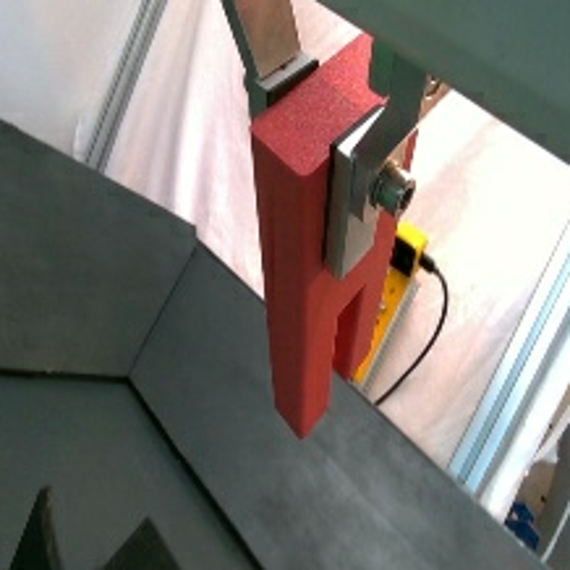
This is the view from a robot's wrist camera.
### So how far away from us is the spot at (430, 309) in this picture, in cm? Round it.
about 60 centimeters

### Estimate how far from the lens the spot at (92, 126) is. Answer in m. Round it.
about 0.99 meters

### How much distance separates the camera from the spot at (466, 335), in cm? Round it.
about 56 centimeters

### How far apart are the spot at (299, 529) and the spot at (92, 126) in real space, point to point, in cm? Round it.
about 89 centimeters

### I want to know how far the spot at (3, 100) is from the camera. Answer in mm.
about 878 millimeters

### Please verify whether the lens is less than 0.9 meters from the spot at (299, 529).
yes

